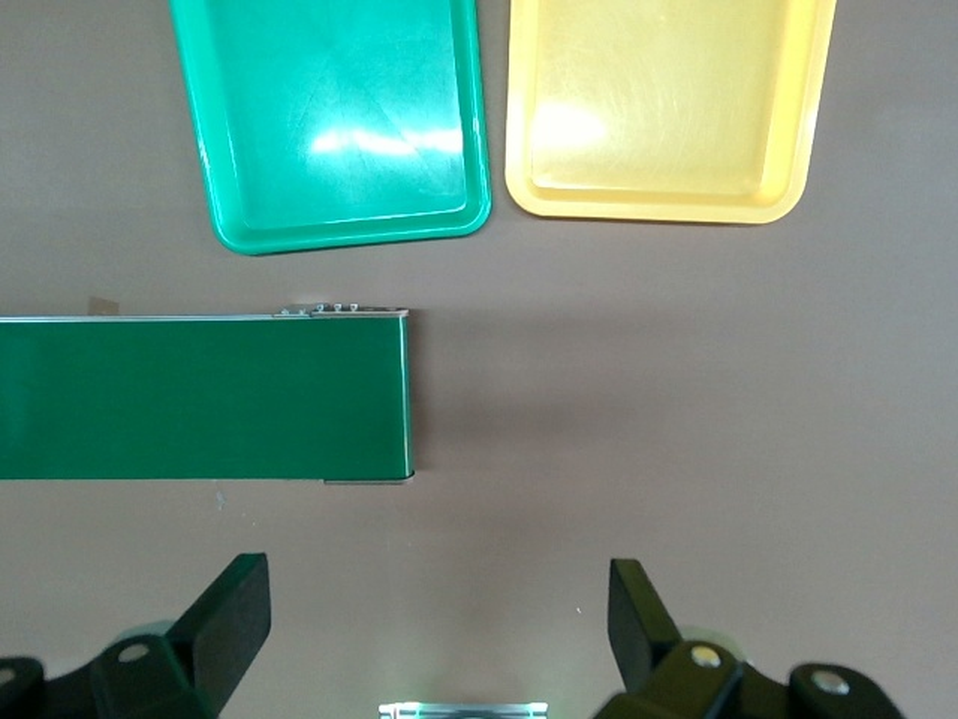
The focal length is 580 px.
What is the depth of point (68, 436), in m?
0.520
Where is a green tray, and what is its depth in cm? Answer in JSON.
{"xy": [337, 108], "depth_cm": 51.7}
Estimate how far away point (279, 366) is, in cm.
50.5
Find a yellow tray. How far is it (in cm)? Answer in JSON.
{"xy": [656, 108], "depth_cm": 51.5}
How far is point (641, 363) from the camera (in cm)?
57.5
